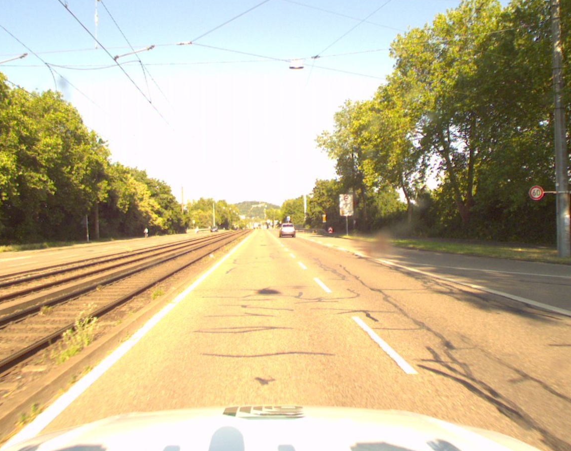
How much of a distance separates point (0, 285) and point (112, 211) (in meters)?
63.5

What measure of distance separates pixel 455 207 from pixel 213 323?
40.5 metres

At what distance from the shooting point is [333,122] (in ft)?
217

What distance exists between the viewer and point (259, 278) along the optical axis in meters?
14.1

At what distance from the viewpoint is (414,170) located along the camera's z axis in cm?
3767

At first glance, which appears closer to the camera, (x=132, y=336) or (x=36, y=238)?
(x=132, y=336)

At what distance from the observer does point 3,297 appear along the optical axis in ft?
35.9

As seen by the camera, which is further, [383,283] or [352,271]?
[352,271]

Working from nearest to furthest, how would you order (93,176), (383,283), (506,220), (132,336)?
1. (132,336)
2. (383,283)
3. (506,220)
4. (93,176)

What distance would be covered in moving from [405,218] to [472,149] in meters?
20.5

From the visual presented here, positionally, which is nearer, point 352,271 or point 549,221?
point 352,271

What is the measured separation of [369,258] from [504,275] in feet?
28.0

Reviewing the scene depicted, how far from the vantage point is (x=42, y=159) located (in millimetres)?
46595

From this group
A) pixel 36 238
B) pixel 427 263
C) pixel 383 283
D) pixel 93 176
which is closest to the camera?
pixel 383 283

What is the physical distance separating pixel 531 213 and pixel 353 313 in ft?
96.0

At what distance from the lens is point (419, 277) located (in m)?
14.3

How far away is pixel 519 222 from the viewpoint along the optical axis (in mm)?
34192

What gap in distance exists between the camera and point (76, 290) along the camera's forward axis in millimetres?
12768

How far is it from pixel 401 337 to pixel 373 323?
3.42 feet

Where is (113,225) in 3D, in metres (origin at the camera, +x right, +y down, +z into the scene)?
(-27.04, 0.02, 74.66)

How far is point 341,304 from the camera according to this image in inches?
370

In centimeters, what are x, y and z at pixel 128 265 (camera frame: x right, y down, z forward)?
(-709, 174, 2147)

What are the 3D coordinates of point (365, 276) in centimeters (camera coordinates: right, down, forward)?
(229, 147, 1444)
